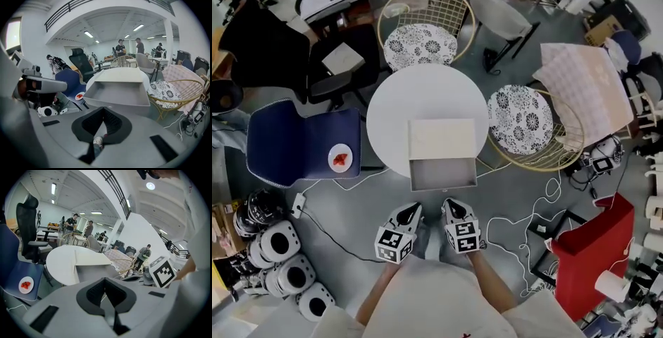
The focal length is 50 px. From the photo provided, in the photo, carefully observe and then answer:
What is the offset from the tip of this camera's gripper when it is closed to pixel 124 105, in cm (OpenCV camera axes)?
(6.2, 1.0, 2.2)

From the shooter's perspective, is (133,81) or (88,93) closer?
(133,81)

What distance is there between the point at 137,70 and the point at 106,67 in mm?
1525

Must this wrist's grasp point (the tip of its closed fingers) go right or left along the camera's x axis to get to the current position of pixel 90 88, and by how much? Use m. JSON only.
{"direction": "left", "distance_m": 0.065}

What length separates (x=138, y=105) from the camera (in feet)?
0.36

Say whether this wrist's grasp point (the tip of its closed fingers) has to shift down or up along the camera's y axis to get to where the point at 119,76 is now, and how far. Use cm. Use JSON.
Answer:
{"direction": "up", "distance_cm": 8.8}

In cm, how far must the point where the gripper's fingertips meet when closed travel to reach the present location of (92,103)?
10.4

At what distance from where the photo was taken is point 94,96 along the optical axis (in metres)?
0.26

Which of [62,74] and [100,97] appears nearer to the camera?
[100,97]

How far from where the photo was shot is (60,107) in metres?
1.03

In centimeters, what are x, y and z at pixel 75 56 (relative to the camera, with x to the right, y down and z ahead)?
(-60.0, -55.3, 86.4)

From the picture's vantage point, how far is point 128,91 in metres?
0.23

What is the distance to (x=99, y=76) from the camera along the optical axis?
0.29 meters

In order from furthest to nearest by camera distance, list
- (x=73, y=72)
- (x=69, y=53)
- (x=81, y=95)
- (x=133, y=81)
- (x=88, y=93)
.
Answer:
(x=69, y=53) → (x=73, y=72) → (x=81, y=95) → (x=88, y=93) → (x=133, y=81)

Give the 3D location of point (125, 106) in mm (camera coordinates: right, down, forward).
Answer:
(59, 64, 128)

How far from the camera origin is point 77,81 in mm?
870

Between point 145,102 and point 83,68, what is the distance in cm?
113.6

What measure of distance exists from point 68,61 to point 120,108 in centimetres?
394.5

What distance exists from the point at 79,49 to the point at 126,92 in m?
1.28

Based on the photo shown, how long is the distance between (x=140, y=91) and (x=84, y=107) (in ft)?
3.69

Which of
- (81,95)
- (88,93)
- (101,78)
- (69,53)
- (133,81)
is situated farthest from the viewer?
(69,53)

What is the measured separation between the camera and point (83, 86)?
2.830 ft

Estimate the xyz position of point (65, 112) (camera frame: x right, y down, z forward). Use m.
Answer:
(-0.921, 0.699, 0.902)

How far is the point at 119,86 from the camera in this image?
253mm

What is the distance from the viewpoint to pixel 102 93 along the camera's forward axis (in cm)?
27.1

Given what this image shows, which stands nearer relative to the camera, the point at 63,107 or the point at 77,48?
the point at 77,48

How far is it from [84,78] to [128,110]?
1.00 m
